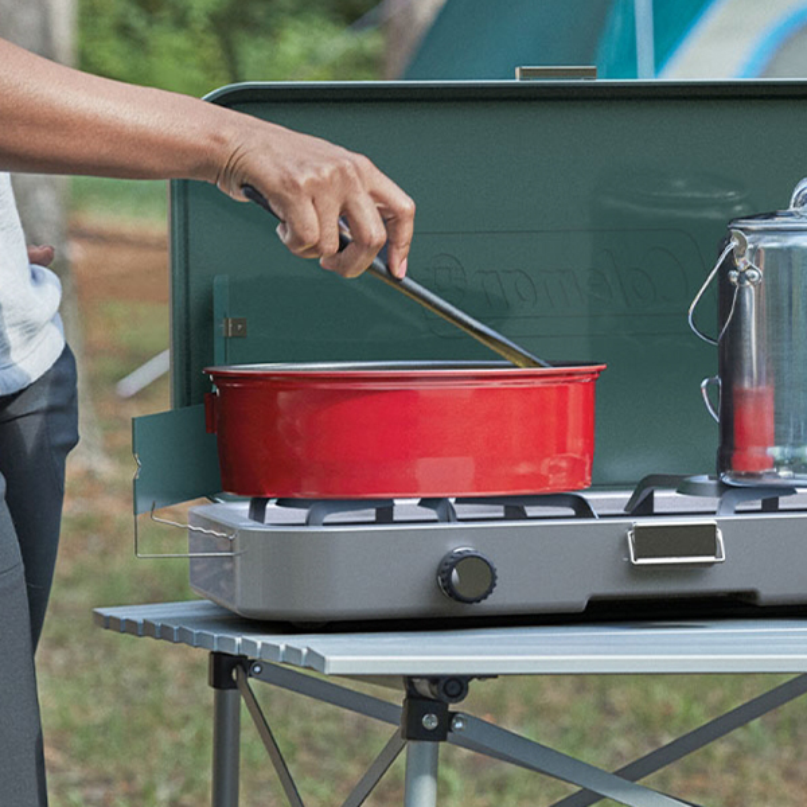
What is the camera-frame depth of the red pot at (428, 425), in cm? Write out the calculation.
Edge pixels: (210, 432), (594, 432)
Physical size parallel to the image plane ~ 25.4 cm
Size in the image = 594 - 210 = 384 px
Focal length ~ 5650 px
Depth = focal length * physical size / size in the image = 5650 * 25.4 / 384 = 373.7 cm
